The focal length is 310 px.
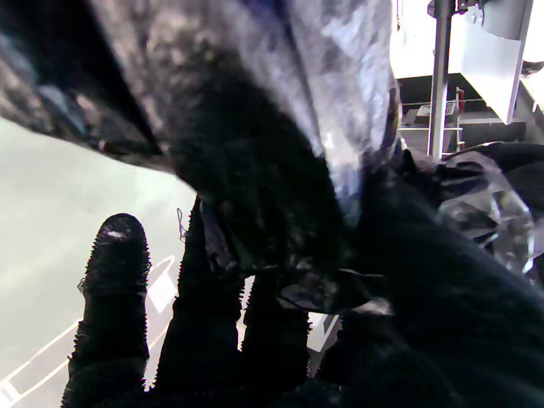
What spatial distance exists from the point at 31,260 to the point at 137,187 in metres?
0.187

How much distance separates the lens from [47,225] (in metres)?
0.403

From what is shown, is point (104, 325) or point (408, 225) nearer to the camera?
point (408, 225)

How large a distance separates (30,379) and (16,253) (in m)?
0.170

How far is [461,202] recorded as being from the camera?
0.090 metres

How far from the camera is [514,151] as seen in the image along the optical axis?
20.8 cm

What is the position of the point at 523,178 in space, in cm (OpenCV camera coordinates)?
(14.5, -1.5, 18.6)

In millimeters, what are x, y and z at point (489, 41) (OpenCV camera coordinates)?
(491, -367, 727)

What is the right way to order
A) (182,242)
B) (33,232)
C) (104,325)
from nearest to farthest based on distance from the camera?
1. (104,325)
2. (33,232)
3. (182,242)

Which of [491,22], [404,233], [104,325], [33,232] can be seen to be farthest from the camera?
[491,22]

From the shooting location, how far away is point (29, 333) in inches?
15.21

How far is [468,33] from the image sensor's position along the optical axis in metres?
0.860

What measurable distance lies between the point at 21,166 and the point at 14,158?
0.50 inches

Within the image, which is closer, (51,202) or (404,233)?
(404,233)

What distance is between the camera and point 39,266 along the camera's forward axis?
397 mm

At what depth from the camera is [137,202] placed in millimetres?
515

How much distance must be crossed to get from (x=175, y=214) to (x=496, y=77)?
0.752 metres

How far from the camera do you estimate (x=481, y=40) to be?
30.65 inches

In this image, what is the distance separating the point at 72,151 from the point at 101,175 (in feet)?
0.168

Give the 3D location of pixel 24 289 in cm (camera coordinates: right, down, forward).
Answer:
(-32.5, 11.2, 38.3)

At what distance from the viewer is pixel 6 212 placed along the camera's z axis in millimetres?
366

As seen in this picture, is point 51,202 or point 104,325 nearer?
point 104,325

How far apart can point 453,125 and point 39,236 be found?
17.044 feet
